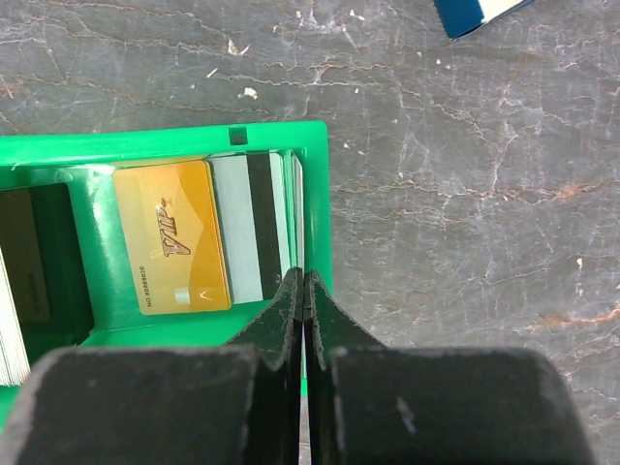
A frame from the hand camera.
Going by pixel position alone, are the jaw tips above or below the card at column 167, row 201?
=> Below.
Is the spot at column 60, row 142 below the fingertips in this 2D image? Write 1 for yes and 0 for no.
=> 0.
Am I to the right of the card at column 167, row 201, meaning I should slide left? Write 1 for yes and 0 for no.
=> 1
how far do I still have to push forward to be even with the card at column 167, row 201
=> 0.055 meters.
